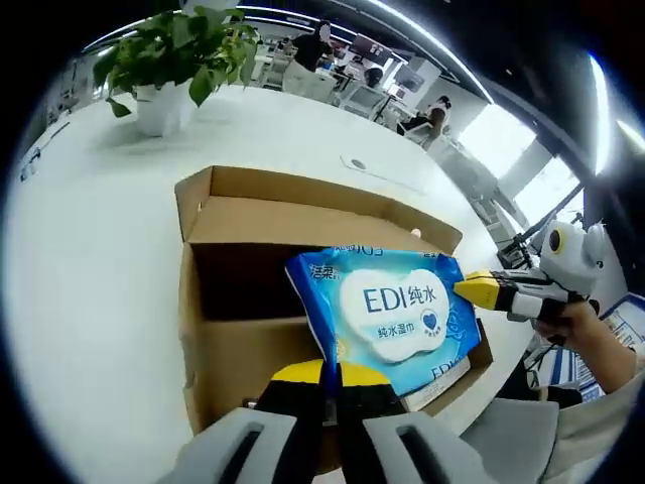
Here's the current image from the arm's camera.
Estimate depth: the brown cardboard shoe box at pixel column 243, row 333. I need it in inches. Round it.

The depth is 7 inches.

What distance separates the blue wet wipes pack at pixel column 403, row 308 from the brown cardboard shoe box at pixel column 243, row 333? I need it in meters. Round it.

About 0.15 meters.

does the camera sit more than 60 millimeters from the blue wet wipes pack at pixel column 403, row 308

yes

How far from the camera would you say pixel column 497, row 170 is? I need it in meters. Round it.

It's about 3.11 meters away.

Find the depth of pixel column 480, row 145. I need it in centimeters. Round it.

329 centimeters or so.

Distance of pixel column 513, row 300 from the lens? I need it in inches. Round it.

It's roughly 6 inches from the lens.

